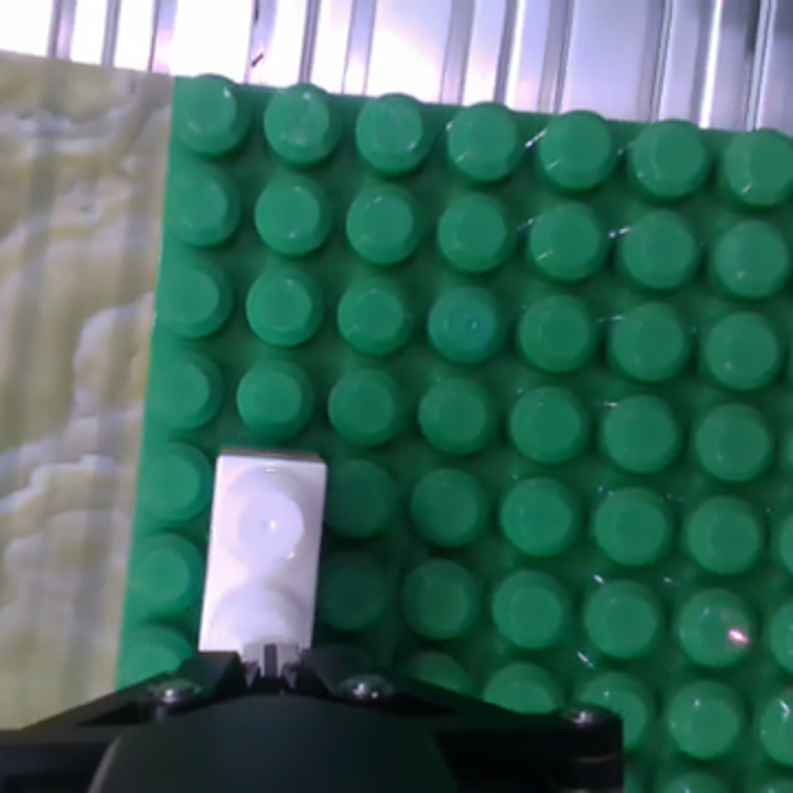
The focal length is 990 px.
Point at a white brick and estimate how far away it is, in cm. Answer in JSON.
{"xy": [267, 549], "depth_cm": 27.2}
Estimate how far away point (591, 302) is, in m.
0.348
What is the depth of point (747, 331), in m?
0.346
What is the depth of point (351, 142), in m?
0.345
